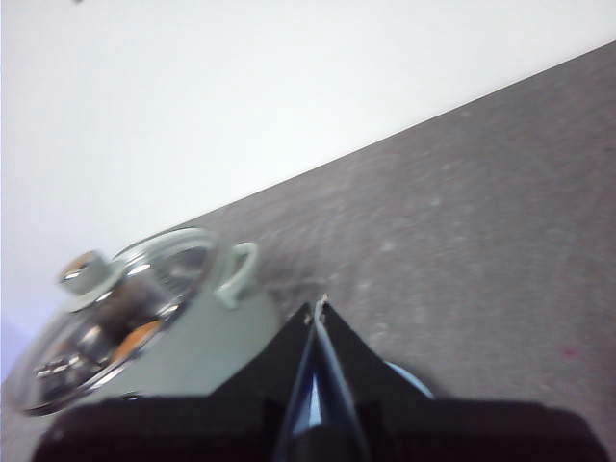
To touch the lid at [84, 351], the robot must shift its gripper 25 centimetres left, 23 centimetres down and 28 centimetres forward.
